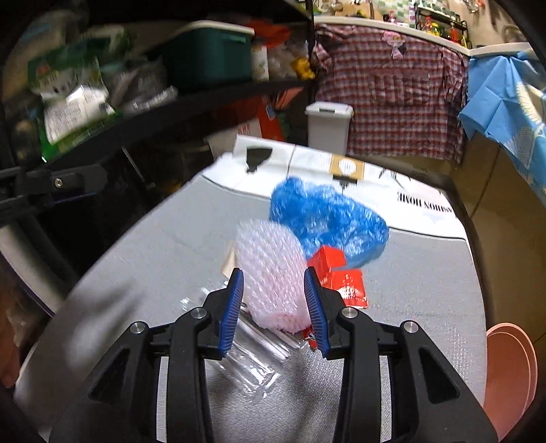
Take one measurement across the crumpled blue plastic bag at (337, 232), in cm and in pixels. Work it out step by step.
True span: about 14.4 cm
Endpoints: (271, 193), (378, 257)
Apparent span = sqrt((378 - 271)^2 + (257 - 193)^2) = 125 px
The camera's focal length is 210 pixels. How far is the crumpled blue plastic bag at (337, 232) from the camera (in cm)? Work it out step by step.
Depth = focal length * true span / apparent span = 210 * 14.4 / 125 = 24.2 cm
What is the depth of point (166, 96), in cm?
30.6
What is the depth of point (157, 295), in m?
0.18
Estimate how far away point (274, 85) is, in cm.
55.1
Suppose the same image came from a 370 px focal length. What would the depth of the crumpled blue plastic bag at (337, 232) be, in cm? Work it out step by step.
Depth = focal length * true span / apparent span = 370 * 14.4 / 125 = 42.6 cm
